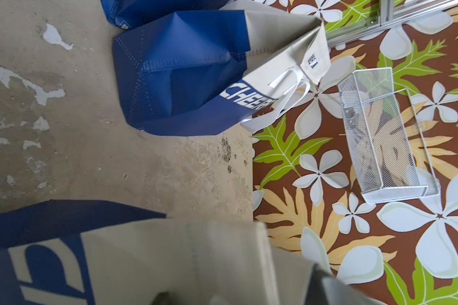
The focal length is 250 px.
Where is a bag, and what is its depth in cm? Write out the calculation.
Location: (205, 66)
Endpoints: (118, 86), (328, 53)
Size in the image = √((328 − 118)² + (86 − 53)²) = 213 px
Real size ≈ 28.0 cm
Depth = focal length × real size ÷ size in the image = 250 × 28.0 ÷ 213 = 32.9 cm
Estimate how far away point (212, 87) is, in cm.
28.5
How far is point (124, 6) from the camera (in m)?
0.326
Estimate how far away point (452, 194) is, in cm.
52.8
